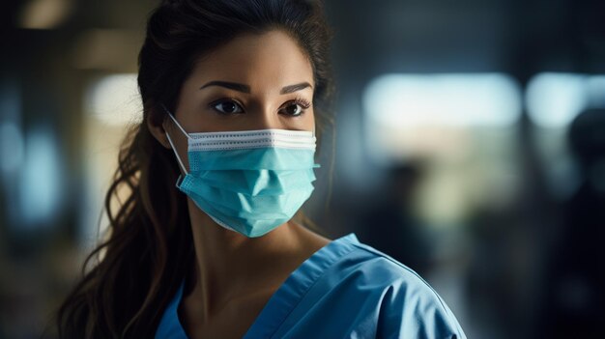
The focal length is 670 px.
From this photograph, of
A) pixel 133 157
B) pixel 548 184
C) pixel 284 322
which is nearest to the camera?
pixel 284 322

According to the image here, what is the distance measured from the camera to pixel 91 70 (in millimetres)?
3227

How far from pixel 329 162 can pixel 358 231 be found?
0.57m

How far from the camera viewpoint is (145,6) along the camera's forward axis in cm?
322

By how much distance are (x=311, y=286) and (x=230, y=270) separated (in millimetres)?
222

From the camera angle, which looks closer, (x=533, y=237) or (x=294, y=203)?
(x=294, y=203)

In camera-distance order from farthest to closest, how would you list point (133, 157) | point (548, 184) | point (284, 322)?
point (548, 184) → point (133, 157) → point (284, 322)

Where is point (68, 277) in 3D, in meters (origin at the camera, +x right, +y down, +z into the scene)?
(-1.15, 0.53, 3.28)

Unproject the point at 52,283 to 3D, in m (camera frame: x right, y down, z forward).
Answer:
(-1.21, 0.55, 3.25)

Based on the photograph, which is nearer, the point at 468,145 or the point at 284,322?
the point at 284,322

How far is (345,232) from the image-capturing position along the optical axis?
3023 mm

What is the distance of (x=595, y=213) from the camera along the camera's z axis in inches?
115

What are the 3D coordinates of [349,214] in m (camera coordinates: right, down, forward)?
(0.21, 0.20, 3.01)

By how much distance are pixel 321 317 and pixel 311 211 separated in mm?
1866

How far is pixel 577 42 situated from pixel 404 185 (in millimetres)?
1001

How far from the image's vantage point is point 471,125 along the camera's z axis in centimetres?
297

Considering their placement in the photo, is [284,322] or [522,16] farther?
[522,16]

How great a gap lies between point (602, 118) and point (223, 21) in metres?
2.22

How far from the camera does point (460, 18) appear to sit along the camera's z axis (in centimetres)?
300

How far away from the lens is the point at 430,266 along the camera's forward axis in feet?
9.86

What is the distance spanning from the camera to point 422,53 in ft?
9.84

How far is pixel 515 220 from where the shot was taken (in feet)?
9.77

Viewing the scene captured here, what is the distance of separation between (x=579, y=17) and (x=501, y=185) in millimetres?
825
